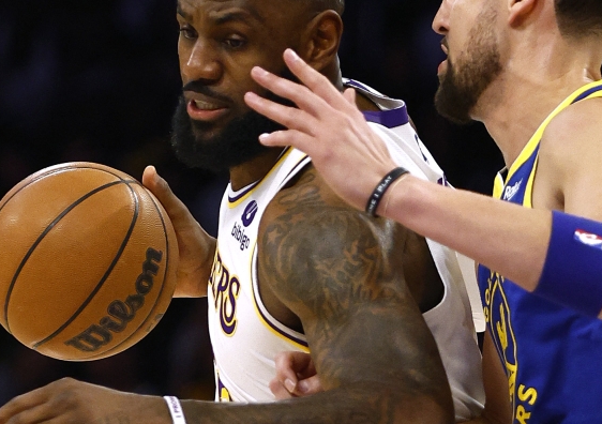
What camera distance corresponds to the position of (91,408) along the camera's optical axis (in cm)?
452

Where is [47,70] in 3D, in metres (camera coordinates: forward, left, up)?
(17.66, 1.74, 0.97)

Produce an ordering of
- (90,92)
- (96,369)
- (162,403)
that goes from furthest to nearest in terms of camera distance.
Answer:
(90,92), (96,369), (162,403)

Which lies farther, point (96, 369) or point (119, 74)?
point (119, 74)

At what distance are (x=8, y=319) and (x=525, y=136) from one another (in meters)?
1.33

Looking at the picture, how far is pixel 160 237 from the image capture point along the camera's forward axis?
21.1 ft

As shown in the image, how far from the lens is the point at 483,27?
5.93 meters

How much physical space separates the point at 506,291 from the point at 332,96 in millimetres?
638

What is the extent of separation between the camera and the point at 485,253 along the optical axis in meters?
4.63

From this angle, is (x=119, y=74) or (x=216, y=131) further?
(x=119, y=74)

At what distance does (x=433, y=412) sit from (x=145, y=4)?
42.1 feet

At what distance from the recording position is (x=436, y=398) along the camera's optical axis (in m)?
5.06

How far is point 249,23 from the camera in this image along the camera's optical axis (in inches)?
237

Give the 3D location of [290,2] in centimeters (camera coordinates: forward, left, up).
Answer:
(607, 2, 50)

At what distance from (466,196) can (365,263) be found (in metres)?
0.66

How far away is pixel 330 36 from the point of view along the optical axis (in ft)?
20.5

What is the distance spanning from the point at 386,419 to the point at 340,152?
1.71ft

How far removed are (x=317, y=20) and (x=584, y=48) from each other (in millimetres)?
693

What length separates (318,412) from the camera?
4856 millimetres

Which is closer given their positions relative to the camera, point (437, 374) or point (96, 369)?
point (437, 374)

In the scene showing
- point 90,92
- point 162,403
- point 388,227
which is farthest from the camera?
point 90,92

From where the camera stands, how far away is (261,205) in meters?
6.02

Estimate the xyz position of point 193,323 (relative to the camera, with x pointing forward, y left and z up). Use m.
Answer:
(14.35, 0.60, -0.63)
